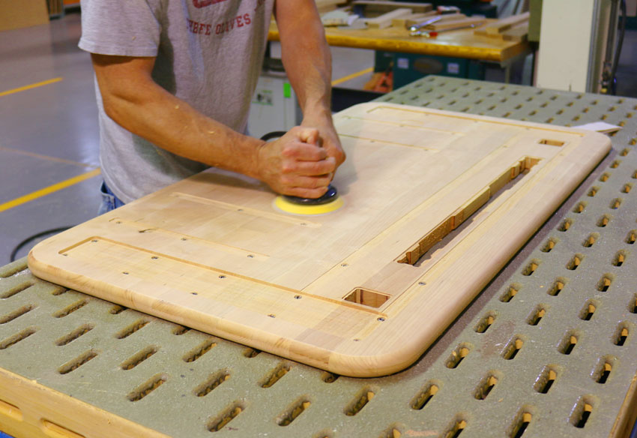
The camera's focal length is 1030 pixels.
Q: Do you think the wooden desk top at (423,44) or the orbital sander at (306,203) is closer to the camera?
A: orbital sander
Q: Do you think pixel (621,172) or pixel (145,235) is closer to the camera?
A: pixel (145,235)
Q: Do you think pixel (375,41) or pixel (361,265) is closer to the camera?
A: pixel (361,265)
